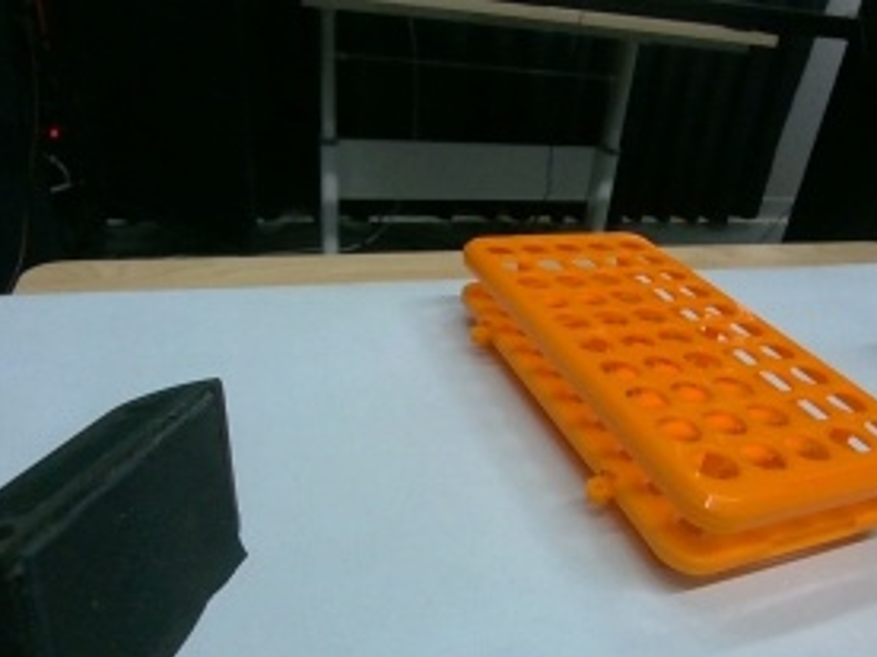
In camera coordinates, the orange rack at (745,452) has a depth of 25.9 cm.
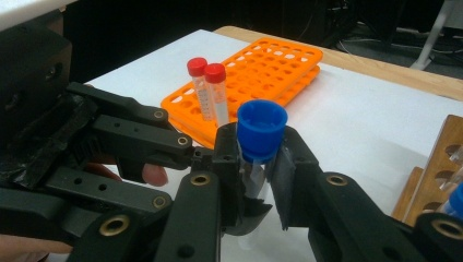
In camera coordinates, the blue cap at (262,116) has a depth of 7.4 cm.
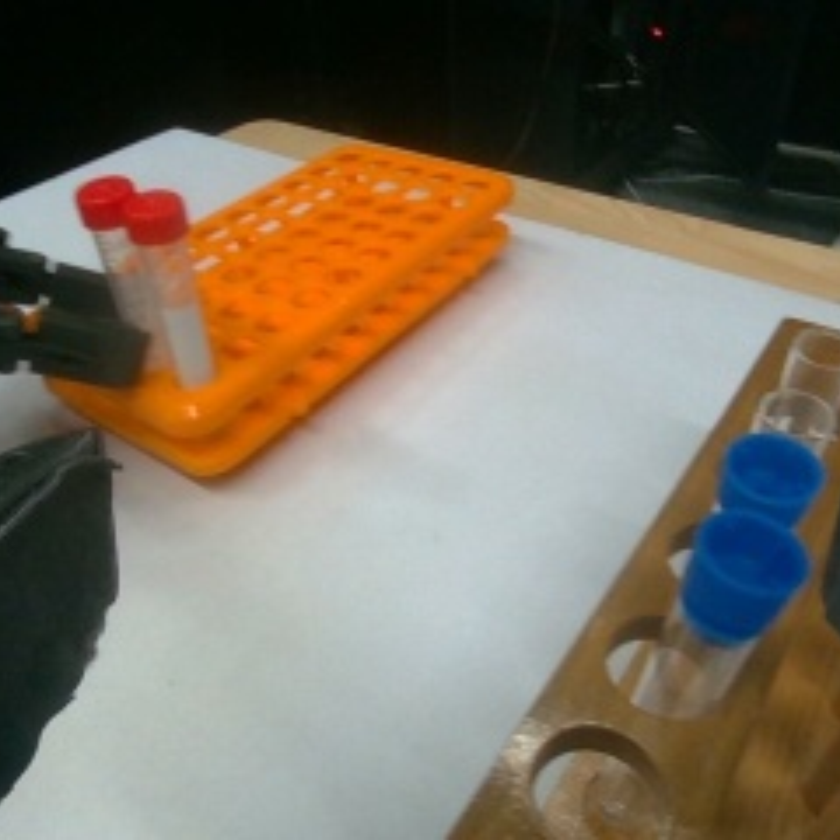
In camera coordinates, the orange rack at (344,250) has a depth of 37.3 cm.
